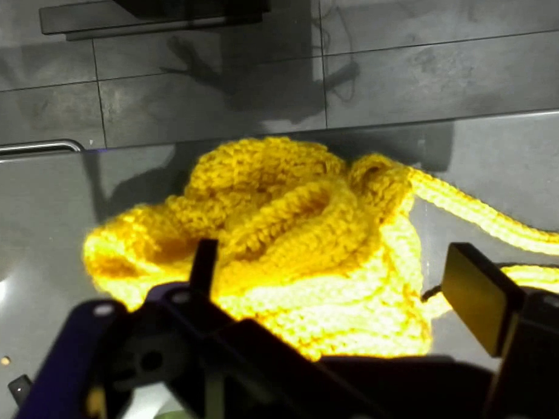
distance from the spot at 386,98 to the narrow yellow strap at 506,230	95.9 centimetres
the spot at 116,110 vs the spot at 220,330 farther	The spot at 116,110
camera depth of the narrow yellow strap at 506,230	26.7 centimetres
